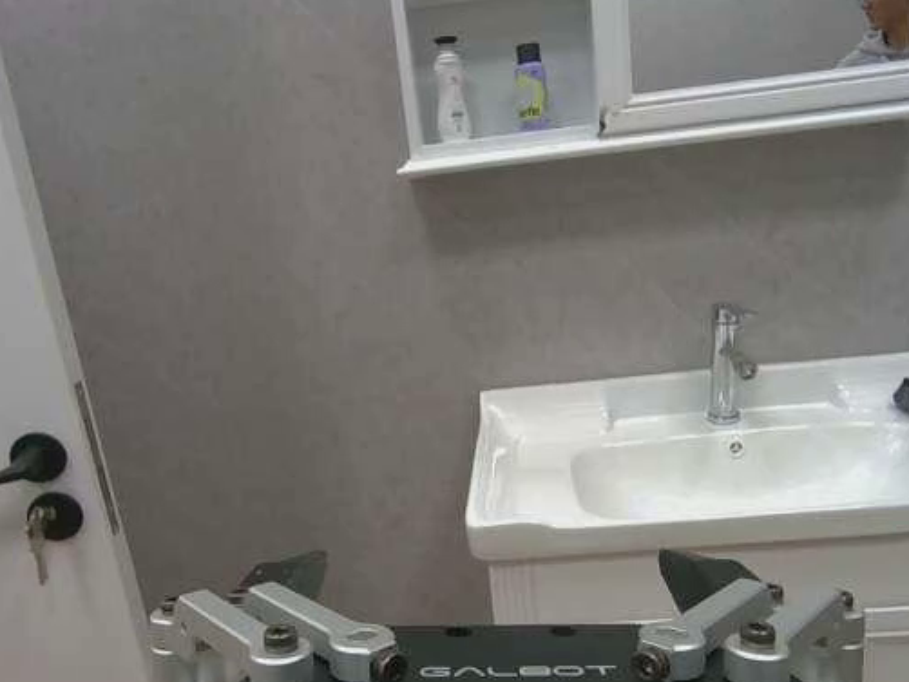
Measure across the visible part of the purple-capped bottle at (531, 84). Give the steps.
Physical span ≈ 12.0 cm
Edge pixels: (531, 42), (531, 129)
Apparent span = 129 - 42 = 87 px
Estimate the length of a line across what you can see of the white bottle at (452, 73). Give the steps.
Physical span ≈ 14.5 cm
Edge pixels: (451, 36), (454, 139)
Apparent span = √((454 - 451)² + (139 - 36)²) = 103 px
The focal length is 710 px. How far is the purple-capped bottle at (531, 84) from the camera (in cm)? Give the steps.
Distance from the camera = focal length · physical span / apparent span = 710 · 12.0 / 87 = 97.9 cm
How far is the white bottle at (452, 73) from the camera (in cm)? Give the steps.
Distance from the camera = focal length · physical span / apparent span = 710 · 14.5 / 103 = 100.0 cm
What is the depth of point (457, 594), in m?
1.352
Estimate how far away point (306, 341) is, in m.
1.235
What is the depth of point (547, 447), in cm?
112.9
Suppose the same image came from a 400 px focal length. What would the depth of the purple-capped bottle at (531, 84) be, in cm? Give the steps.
Distance from the camera = focal length · physical span / apparent span = 400 · 12.0 / 87 = 55.2 cm
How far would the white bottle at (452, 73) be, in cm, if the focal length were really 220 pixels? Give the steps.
Distance from the camera = focal length · physical span / apparent span = 220 · 14.5 / 103 = 31.0 cm
